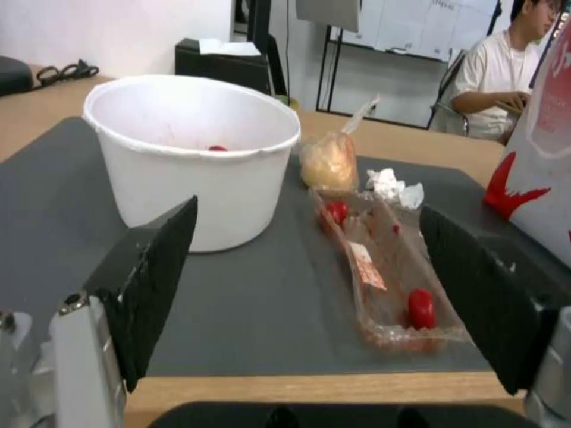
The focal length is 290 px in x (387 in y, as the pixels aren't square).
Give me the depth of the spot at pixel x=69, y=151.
15.8 inches
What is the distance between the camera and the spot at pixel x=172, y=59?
28.7 inches
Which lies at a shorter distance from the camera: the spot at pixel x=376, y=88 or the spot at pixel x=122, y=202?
the spot at pixel x=122, y=202
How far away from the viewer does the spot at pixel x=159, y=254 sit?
3.7 inches
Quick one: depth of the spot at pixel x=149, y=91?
15.0 inches
